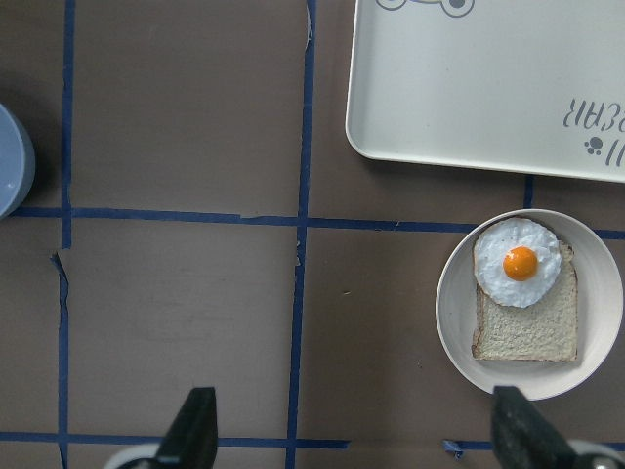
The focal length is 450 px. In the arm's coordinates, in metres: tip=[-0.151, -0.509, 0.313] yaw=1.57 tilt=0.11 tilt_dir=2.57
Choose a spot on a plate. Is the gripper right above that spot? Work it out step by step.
Plate: pixel (541, 380)
Spot straight below the gripper: (311, 285)
Gap right in the image: about 0.241 m
Gap up in the image: about -0.106 m
Image right, in the arm's axes = (cos(yaw), sin(yaw)) = (cos(1.57), sin(1.57)) = (0.001, 1.000)
Image up, in the arm's axes = (-sin(yaw), cos(yaw)) = (-1.000, 0.001)
Move = gap right * image right + gap up * image up = 0.241 * (0.001, 1.000) + (-0.106) * (-1.000, 0.001) = (0.106, 0.241) m
Target = tip + move = (-0.151, -0.509) + (0.106, 0.241) = (-0.045, -0.268) m
Length of the move = sqrt(0.106^2 + 0.241^2) = 0.263 m
Lined up (within 0.02 m)? 0.263 >= 0.02, so no
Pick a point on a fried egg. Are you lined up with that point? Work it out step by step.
Fried egg: pixel (518, 258)
Spot straight below the gripper: (311, 285)
Gap right in the image: about 0.204 m
Gap up in the image: about 0.026 m
Image right, in the arm's axes = (cos(yaw), sin(yaw)) = (cos(1.57), sin(1.57)) = (0.001, 1.000)
Image up, in the arm's axes = (-sin(yaw), cos(yaw)) = (-1.000, 0.001)
Move = gap right * image right + gap up * image up = 0.204 * (0.001, 1.000) + 0.026 * (-1.000, 0.001) = (-0.026, 0.204) m
Target = tip + move = (-0.151, -0.509) + (-0.026, 0.204) = (-0.177, -0.305) m
Length of the move = sqrt((-0.026)^2 + 0.204^2) = 0.206 m
Lined up (within 0.02 m)? 0.206 >= 0.02, so no
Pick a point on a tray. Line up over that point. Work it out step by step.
Tray: pixel (500, 85)
Spot straight below the gripper: (311, 285)
Gap right in the image: about 0.201 m
Gap up in the image: about 0.206 m
Image right, in the arm's axes = (cos(yaw), sin(yaw)) = (cos(1.57), sin(1.57)) = (0.001, 1.000)
Image up, in the arm's axes = (-sin(yaw), cos(yaw)) = (-1.000, 0.001)
Move = gap right * image right + gap up * image up = 0.201 * (0.001, 1.000) + 0.206 * (-1.000, 0.001) = (-0.206, 0.201) m
Target = tip + move = (-0.151, -0.509) + (-0.206, 0.201) = (-0.357, -0.308) m
Length of the move = sqrt((-0.206)^2 + 0.201^2) = 0.288 m
Already lined up (within 0.02 m)? 0.288 >= 0.02, so no
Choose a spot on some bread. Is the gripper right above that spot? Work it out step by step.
Bread: pixel (539, 331)
Spot straight below the gripper: (311, 285)
Gap right in the image: about 0.236 m
Gap up in the image: about -0.052 m
Image right, in the arm's axes = (cos(yaw), sin(yaw)) = (cos(1.57), sin(1.57)) = (0.001, 1.000)
Image up, in the arm's axes = (-sin(yaw), cos(yaw)) = (-1.000, 0.001)
Move = gap right * image right + gap up * image up = 0.236 * (0.001, 1.000) + (-0.052) * (-1.000, 0.001) = (0.052, 0.236) m
Target = tip + move = (-0.151, -0.509) + (0.052, 0.236) = (-0.099, -0.273) m
Length of the move = sqrt(0.052^2 + 0.236^2) = 0.242 m
Lined up (within 0.02 m)? 0.242 >= 0.02, so no
